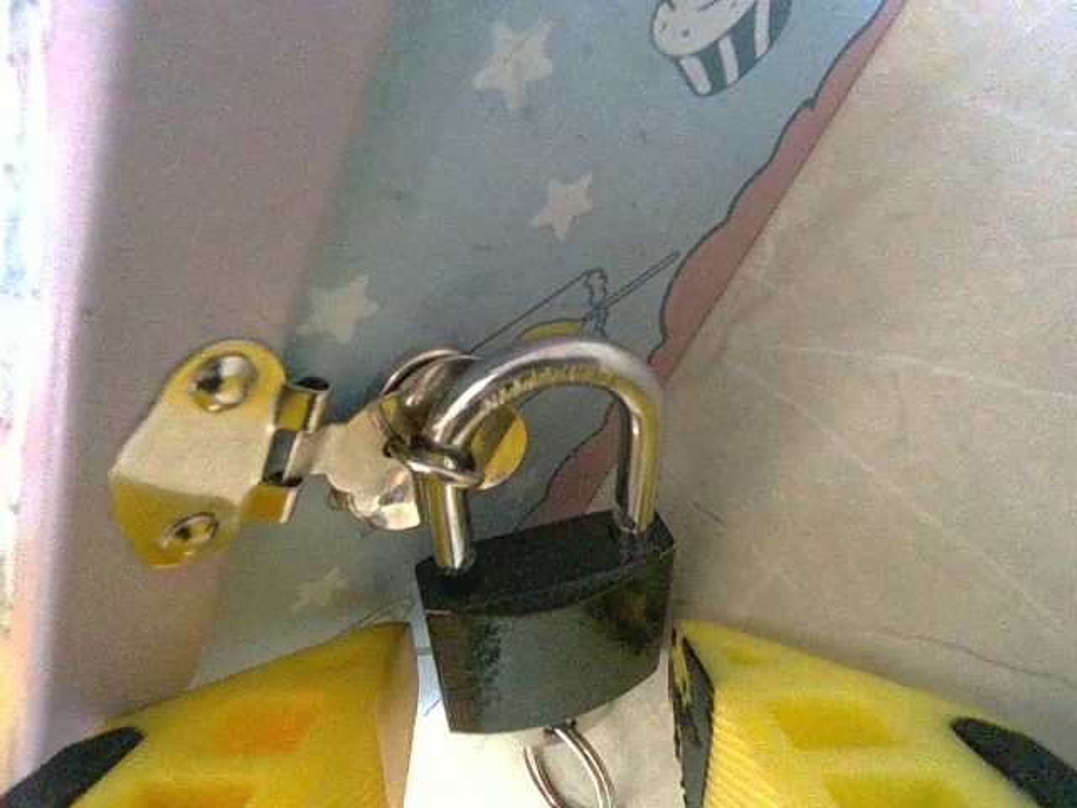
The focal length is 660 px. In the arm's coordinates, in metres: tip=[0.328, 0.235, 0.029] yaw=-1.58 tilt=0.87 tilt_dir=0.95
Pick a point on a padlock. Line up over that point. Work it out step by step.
Padlock: pixel (541, 613)
Spot straight below the gripper: (541, 655)
Error right in the picture ~ 0.009 m
Error up in the picture ~ 0.010 m
Picture right, in the arm's axes = (cos(yaw), sin(yaw)) = (cos(-1.58), sin(-1.58)) = (-0.009, -1.000)
Picture up, in the arm's axes = (-sin(yaw), cos(yaw)) = (1.000, -0.009)
Move = error right * picture right + error up * picture up = 0.009 * (-0.009, -1.000) + 0.010 * (1.000, -0.009) = (0.010, -0.009) m
Target = tip + move = (0.328, 0.235) + (0.010, -0.009) = (0.338, 0.226) m
Distance to move = sqrt(0.010**2 + (-0.009)**2) = 0.013 m
Lined up to begin with (within 0.02 m)? 0.013 < 0.02, so yes
